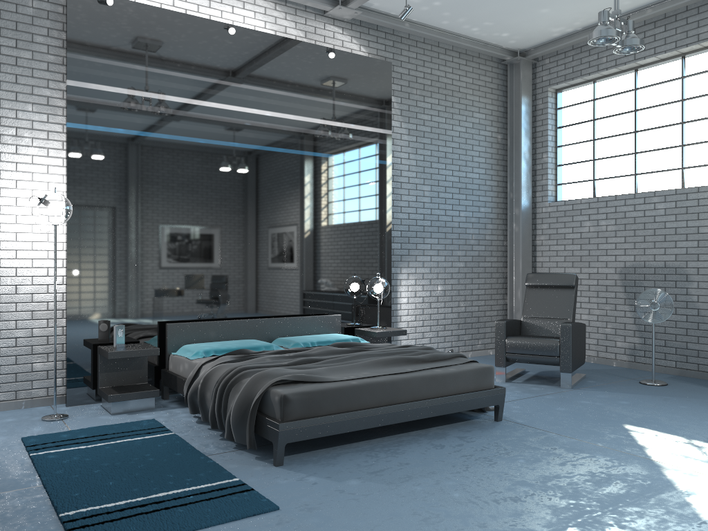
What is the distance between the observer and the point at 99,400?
5233mm

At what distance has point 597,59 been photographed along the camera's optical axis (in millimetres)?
7400

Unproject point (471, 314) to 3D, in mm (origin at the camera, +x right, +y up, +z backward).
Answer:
(1522, -638, -7916)

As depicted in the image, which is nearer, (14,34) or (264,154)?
(14,34)

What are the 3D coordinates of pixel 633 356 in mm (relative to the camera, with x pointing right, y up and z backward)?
(3197, -1039, -7009)

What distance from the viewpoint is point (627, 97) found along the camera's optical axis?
7290mm

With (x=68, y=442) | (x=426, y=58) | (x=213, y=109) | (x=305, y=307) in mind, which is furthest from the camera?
(x=426, y=58)

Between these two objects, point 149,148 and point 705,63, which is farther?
point 705,63

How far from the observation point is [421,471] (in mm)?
3513

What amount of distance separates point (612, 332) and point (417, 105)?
11.6 ft

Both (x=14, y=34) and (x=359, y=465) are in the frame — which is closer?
(x=359, y=465)

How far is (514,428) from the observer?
444 centimetres

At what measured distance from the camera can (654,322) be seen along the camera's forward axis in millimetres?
6030

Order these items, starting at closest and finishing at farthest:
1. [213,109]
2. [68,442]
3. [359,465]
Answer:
[359,465], [68,442], [213,109]

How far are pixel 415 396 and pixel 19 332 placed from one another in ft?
10.8

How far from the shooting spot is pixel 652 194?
6.83m

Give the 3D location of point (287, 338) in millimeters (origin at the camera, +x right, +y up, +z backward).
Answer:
(-626, -692, -5813)

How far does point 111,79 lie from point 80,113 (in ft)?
1.33

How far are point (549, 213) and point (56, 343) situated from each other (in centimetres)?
597

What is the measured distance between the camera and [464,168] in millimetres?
7840

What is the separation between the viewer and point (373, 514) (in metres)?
2.90

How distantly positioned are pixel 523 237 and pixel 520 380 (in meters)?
2.36

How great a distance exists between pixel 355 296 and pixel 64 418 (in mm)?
3122
